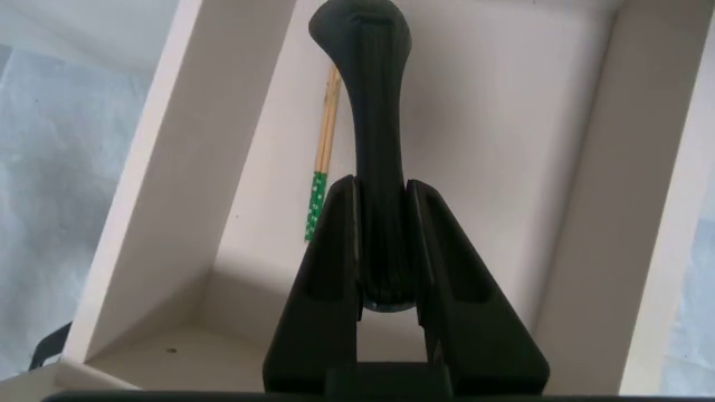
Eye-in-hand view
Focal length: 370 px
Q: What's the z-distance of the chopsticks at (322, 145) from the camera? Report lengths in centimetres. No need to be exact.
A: 39 cm.
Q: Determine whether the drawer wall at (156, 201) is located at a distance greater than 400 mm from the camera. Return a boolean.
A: False
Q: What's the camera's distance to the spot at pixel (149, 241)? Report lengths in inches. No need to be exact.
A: 11 in.
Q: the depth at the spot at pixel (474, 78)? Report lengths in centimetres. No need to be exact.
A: 36 cm.
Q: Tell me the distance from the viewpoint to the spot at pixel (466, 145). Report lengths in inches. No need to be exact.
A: 14 in.
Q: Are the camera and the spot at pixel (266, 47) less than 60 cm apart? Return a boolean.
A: True
